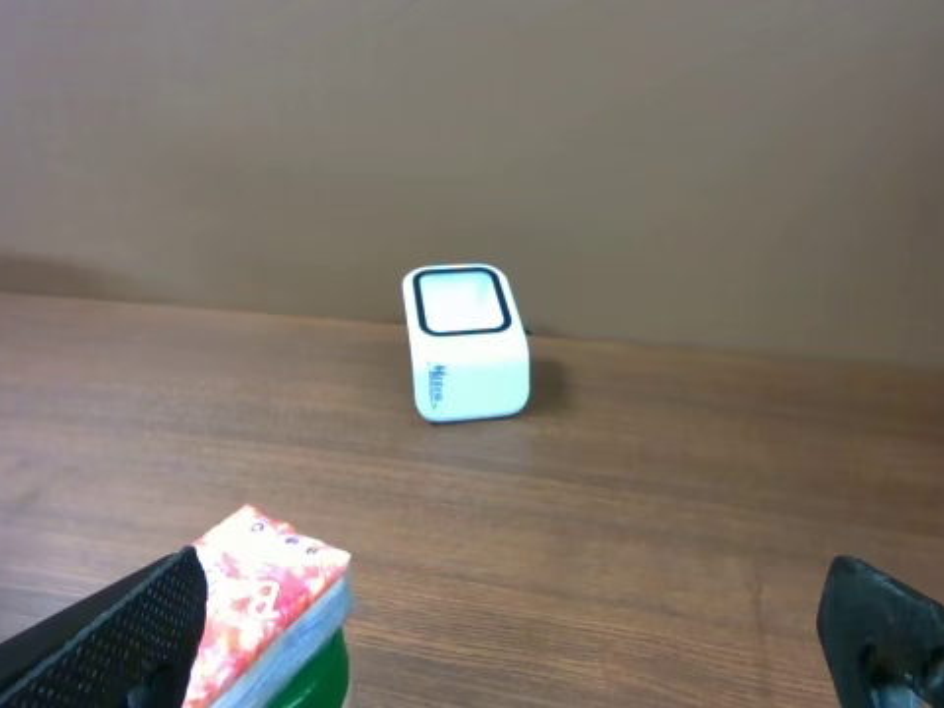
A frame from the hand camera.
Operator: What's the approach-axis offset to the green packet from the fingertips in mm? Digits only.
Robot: 62
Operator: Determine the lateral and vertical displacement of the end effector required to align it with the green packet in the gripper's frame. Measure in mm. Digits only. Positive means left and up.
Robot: 59, -96
